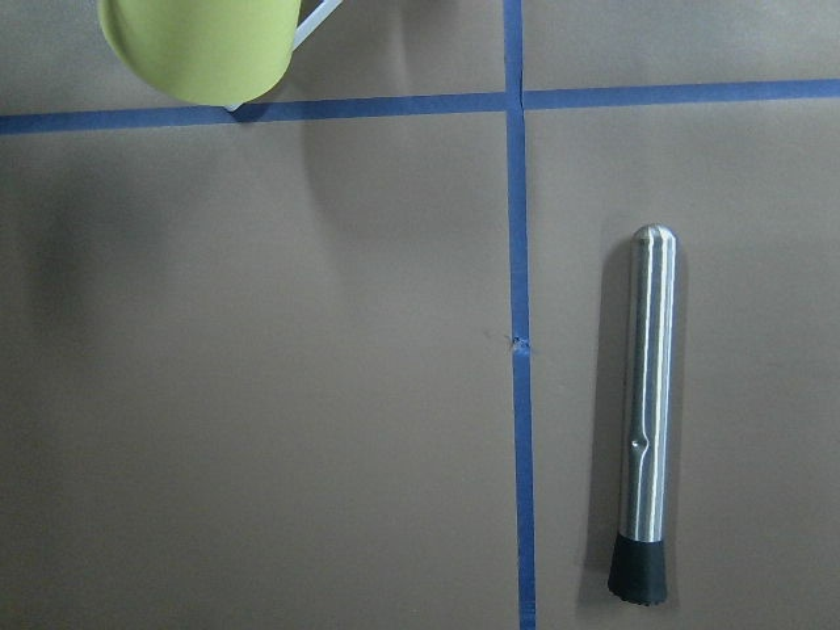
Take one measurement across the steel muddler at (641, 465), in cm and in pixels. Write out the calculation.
Real span ≈ 21.2 cm
Opposite edges: (637, 604), (648, 226)
Apparent span = √((648 − 637)² + (604 − 226)²) = 378 px
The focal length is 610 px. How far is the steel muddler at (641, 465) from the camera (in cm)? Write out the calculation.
Depth = focal length × real span / apparent span = 610 × 21.2 / 378 = 34.2 cm
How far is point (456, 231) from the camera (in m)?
0.338
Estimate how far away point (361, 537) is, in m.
0.359
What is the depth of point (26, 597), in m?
0.362
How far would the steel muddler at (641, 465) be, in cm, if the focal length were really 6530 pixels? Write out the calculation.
Depth = focal length × real span / apparent span = 6530 × 21.2 / 378 = 366.2 cm
